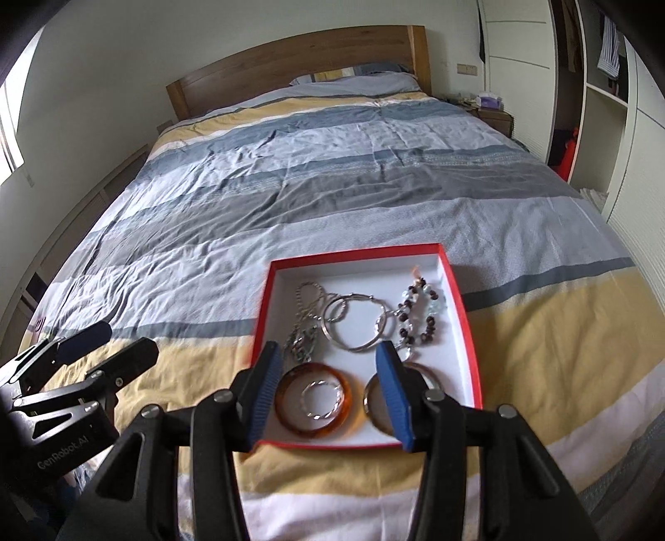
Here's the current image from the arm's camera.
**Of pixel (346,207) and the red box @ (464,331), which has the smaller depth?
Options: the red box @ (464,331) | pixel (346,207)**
the red box @ (464,331)

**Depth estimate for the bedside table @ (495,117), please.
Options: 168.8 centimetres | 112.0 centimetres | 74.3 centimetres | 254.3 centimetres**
112.0 centimetres

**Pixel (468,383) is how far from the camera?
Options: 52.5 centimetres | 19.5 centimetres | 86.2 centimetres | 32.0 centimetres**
19.5 centimetres

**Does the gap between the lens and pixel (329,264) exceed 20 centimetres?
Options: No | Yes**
Yes

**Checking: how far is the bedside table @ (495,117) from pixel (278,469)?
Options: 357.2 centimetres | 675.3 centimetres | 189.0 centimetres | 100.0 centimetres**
189.0 centimetres

